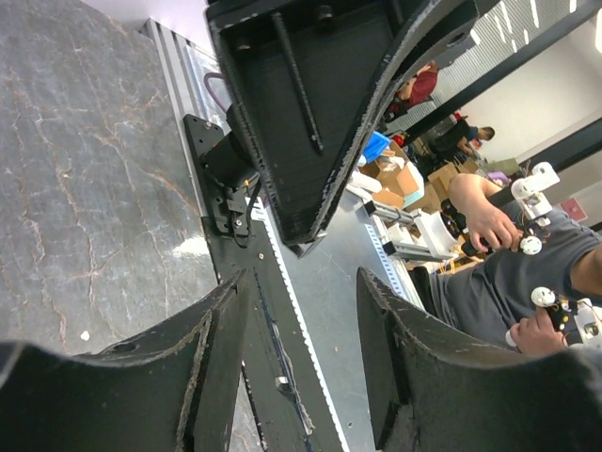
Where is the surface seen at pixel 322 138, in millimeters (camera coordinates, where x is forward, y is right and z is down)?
(135, 6, -32)

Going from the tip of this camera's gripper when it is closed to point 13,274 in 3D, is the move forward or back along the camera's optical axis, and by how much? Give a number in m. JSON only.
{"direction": "forward", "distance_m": 0.129}

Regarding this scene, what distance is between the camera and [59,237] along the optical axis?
1.044 ft

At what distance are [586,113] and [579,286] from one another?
10.517ft

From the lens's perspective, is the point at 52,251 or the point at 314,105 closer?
the point at 314,105

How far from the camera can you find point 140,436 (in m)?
0.058

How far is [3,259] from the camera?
27.8 centimetres

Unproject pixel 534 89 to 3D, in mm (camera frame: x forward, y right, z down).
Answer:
(3331, 2079, -1249)

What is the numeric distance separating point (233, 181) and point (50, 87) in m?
0.225

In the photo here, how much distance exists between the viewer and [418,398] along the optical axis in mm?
67

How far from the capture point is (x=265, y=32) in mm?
128

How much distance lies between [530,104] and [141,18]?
145.99 inches

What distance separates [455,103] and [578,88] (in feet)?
3.350

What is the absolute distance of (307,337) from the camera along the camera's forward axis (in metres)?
0.497

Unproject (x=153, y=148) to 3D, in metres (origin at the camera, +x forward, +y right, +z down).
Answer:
(0.463, -0.193, -0.099)

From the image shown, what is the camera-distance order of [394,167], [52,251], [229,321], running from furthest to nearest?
[394,167]
[52,251]
[229,321]

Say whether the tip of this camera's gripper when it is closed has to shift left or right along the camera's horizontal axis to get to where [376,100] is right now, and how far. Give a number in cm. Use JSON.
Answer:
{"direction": "right", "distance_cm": 2.7}

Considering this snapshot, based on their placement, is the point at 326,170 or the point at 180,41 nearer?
the point at 326,170

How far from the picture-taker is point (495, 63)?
335.1 cm

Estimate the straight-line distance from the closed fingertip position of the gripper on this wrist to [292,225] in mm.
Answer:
22

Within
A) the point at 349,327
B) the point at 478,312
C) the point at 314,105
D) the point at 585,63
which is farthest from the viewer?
the point at 585,63

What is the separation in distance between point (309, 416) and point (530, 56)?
384.9cm

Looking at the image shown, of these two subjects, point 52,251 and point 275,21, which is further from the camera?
point 52,251

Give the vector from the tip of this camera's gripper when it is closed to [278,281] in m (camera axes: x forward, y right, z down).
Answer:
(0.362, -0.036, 0.055)

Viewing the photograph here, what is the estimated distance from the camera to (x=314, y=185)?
137 mm

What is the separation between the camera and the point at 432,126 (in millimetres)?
3648

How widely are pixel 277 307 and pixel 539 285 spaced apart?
79.9cm
